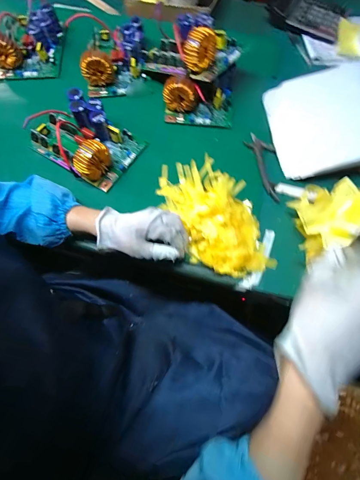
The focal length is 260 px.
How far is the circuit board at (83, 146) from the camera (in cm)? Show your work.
Opposite edges: (28, 116), (111, 188)
Real size ≈ 20.5 cm
Size in pixels = sqrt((111 - 28)^2 + (188 - 116)^2) = 110 px
Distance = focal length * real size / size in pixels = 260 * 20.5 / 110 = 48.5 cm
